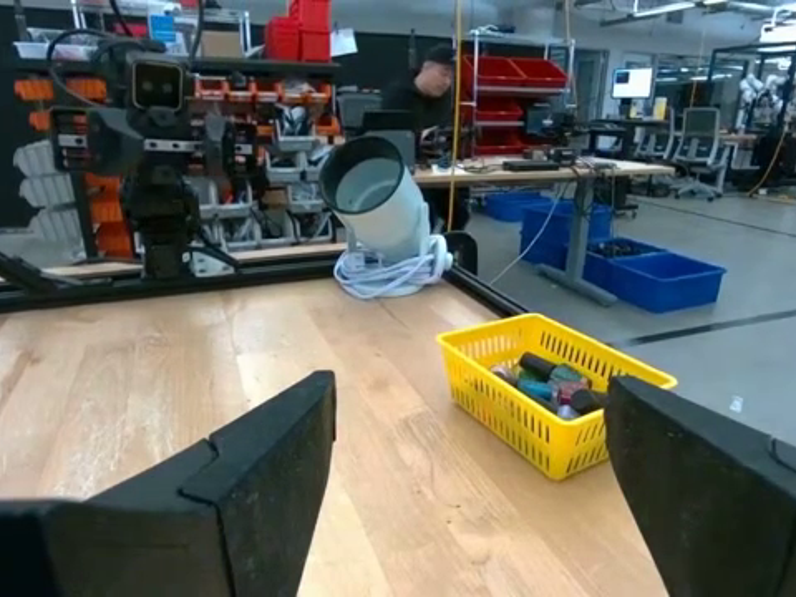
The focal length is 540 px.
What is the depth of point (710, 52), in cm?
490.9
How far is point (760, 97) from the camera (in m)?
4.889
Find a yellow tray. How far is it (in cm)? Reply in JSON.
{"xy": [561, 445], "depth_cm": 34.3}
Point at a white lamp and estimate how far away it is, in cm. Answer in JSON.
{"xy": [395, 259], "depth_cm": 70.0}
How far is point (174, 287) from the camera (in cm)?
68.4
